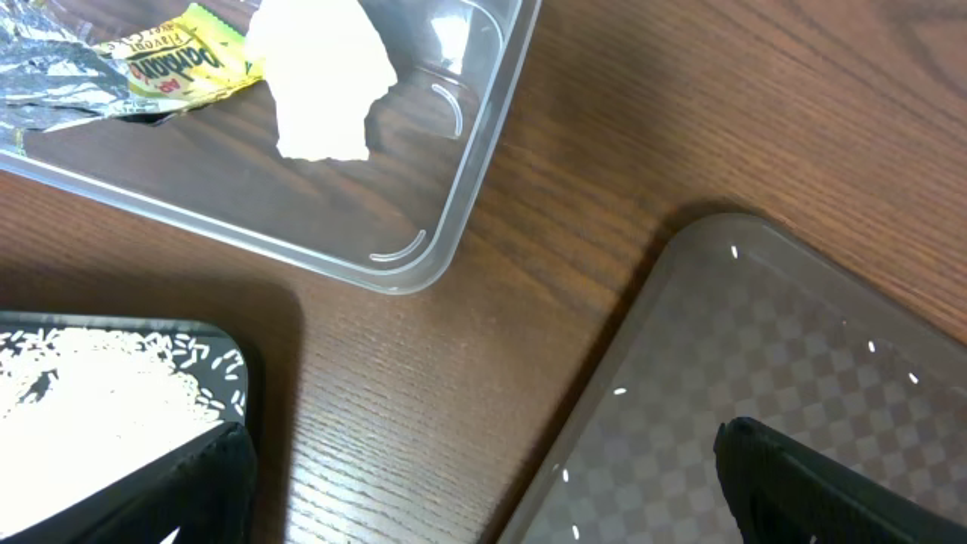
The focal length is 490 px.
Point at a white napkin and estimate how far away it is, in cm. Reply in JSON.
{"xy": [313, 40], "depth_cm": 22.1}
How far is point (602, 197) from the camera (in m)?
0.270
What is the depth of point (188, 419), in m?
0.234
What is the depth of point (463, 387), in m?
0.254
